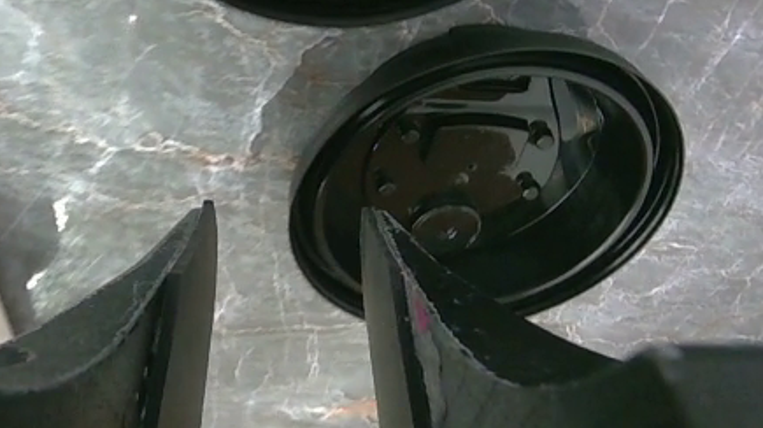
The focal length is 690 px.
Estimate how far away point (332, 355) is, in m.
0.22
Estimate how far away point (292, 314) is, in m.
0.21
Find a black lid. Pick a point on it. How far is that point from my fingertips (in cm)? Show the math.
Where the fingertips would meet: at (287, 224), depth ~ 14.9 cm
Black lid: at (520, 148), depth ~ 16.8 cm
Ahead = object depth - fingertip depth = 16.8 - 14.9 = 1.9 cm
Right of the fingertips ~ 5.7 cm
Down from the fingertips ~ -1.6 cm
Total distance = sqrt(ahead**2 + right**2 + down**2) = sqrt(1.9**2 + 5.7**2 + (-1.6)**2) = 6.2 cm
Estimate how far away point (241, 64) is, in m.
0.16
